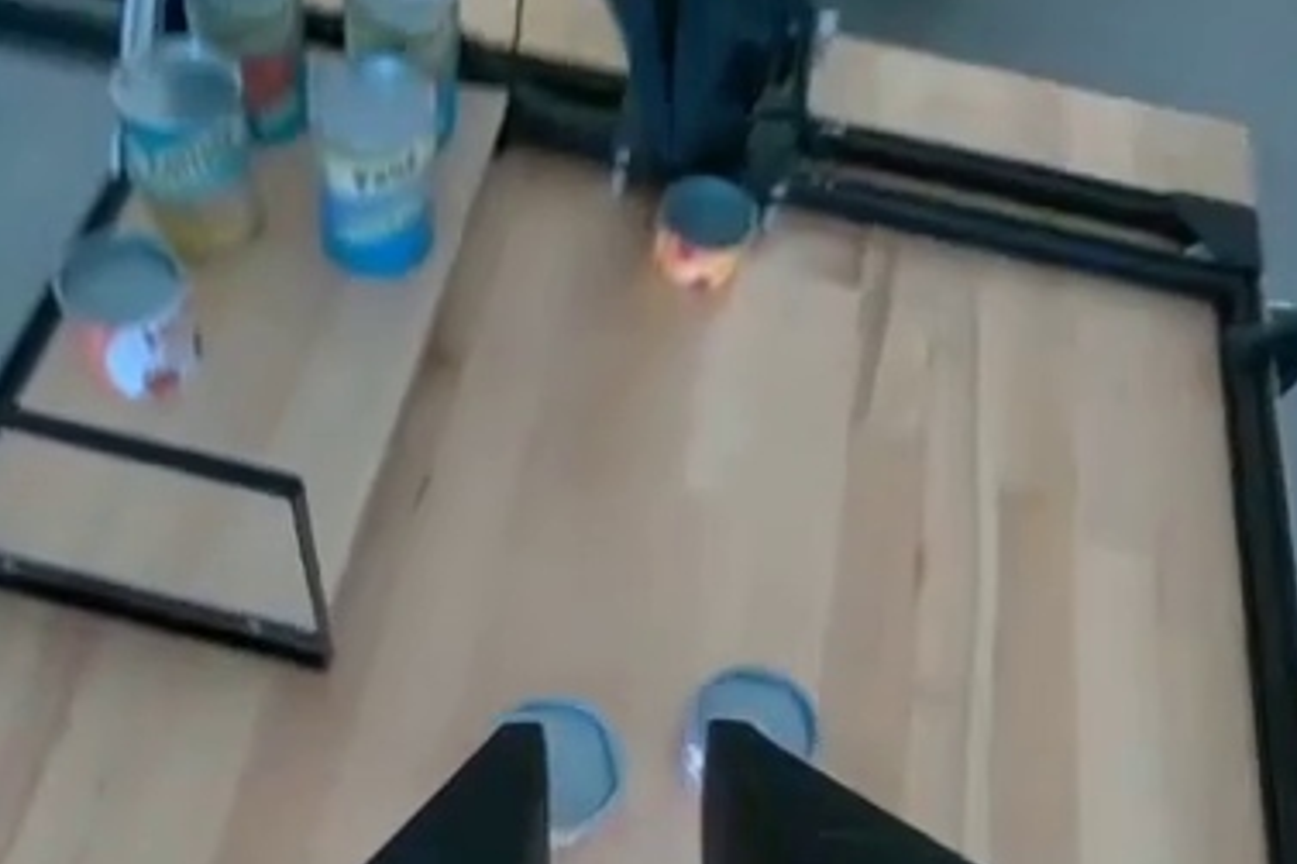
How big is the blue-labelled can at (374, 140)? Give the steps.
Physical size: about 11.5 cm
Endpoints: (374, 56), (374, 273)
Size in pixels = 273 - 56 = 217 px
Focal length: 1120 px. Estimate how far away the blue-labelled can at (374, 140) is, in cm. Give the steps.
Distance from the camera = focal length * physical size / size in pixels = 1120 * 11.5 / 217 = 59.4 cm
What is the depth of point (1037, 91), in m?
0.84
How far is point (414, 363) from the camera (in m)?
0.63
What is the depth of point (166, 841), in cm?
54.2
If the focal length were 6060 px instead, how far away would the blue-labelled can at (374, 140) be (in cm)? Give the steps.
Distance from the camera = focal length * physical size / size in pixels = 6060 * 11.5 / 217 = 321.2 cm
